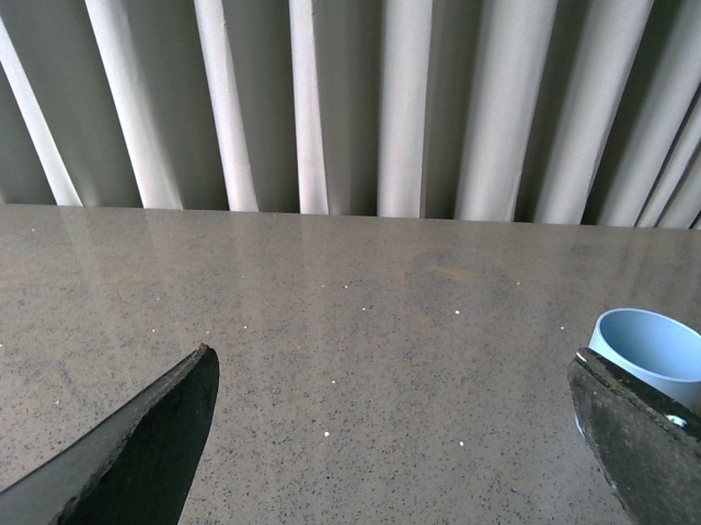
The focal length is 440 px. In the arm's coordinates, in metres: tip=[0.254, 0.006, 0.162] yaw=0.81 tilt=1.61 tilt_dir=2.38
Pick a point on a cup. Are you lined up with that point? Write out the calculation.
Cup: pixel (651, 345)
Spot straight below the gripper: below the picture
Error right in the picture ≈ 0.234 m
Error up in the picture ≈ 0.195 m
Picture right, in the arm's axes = (cos(yaw), sin(yaw)) = (cos(0.81), sin(0.81)) = (0.689, 0.724)
Picture up, in the arm's axes = (-sin(yaw), cos(yaw)) = (-0.724, 0.689)
Move = error right * picture right + error up * picture up = 0.234 * (0.689, 0.724) + 0.195 * (-0.724, 0.689) = (0.020, 0.304) m
Target = tip + move = (0.254, 0.006) + (0.020, 0.304) = (0.274, 0.310) m
Distance to move = sqrt(0.020^2 + 0.304^2) = 0.305 m
Lined up (within 0.02 m)? 0.305 >= 0.02, so no
